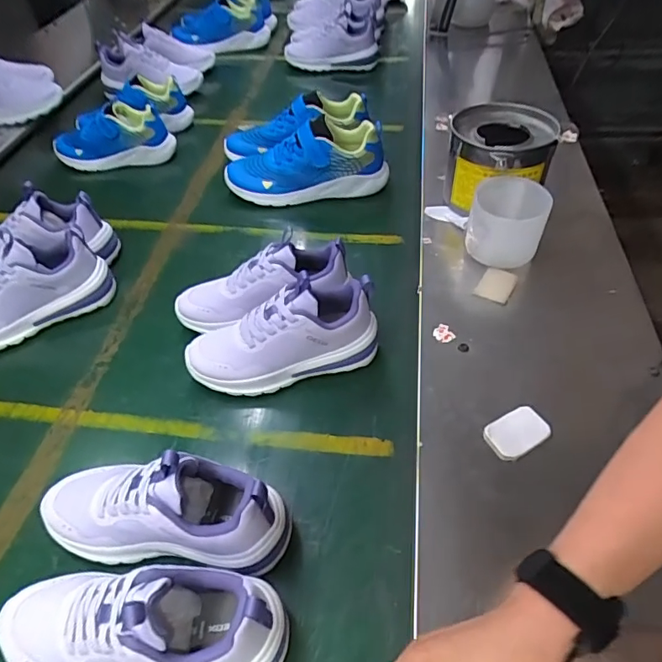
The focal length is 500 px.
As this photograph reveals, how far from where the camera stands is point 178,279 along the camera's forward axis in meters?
0.714

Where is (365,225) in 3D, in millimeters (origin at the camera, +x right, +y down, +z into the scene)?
(59, -184, 870)

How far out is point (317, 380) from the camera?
56.8 cm

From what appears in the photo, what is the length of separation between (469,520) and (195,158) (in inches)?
31.80

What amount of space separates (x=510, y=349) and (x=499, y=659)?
0.358 metres

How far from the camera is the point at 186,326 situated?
0.613m

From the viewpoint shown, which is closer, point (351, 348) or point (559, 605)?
point (559, 605)

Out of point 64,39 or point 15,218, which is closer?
point 15,218

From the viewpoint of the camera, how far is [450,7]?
1132 millimetres

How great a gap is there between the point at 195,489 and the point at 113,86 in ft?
3.106

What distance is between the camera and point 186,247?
749mm

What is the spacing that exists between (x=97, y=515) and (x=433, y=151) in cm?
76.4

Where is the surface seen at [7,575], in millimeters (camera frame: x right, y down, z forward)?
(-284, 215, 439)

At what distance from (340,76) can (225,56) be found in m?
0.287

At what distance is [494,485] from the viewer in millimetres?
451

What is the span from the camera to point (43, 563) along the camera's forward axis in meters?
0.454

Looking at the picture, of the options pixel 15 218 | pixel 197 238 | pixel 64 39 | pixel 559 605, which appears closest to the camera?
pixel 559 605

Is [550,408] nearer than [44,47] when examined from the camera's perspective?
Yes

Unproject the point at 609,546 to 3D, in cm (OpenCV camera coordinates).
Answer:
(15.6, 12.0, 27.9)

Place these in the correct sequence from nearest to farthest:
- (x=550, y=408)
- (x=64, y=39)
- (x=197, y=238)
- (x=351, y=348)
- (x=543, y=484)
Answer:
(x=543, y=484) → (x=550, y=408) → (x=351, y=348) → (x=197, y=238) → (x=64, y=39)

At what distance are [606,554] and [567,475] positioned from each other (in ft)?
0.599

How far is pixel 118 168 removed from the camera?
0.885 metres

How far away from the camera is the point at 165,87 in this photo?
911mm
